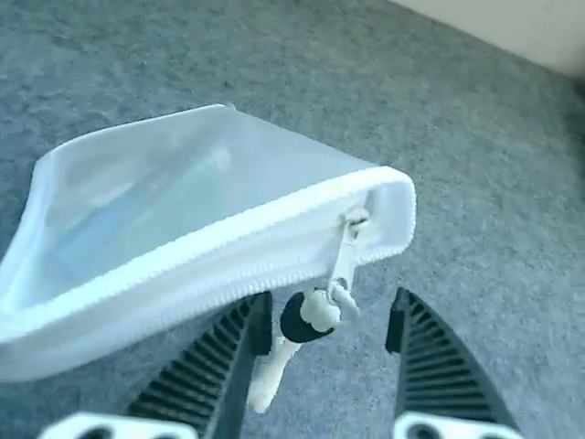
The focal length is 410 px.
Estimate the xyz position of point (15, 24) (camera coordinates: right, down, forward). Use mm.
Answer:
(-212, -144, 301)

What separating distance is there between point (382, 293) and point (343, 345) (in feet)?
0.157

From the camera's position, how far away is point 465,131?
1.286 feet

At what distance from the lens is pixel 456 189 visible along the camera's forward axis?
1.148ft

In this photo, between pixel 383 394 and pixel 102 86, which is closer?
pixel 383 394

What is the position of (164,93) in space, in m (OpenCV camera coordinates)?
(-0.104, -0.094, 0.308)

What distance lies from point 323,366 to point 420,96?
274mm

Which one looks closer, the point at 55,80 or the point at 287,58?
the point at 55,80

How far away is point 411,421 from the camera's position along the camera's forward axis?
80mm

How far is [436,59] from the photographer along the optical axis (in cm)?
43.4

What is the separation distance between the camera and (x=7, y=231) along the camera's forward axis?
0.233 m

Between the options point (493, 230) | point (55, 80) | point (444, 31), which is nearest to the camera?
point (55, 80)

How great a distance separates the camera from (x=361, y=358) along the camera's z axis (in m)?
0.255

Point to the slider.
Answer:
(352,222)

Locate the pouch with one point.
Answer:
(184,233)

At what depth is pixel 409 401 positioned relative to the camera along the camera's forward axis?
86mm

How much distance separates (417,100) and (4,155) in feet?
1.089

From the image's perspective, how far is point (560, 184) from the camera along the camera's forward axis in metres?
0.396

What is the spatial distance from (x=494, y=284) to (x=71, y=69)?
348 millimetres
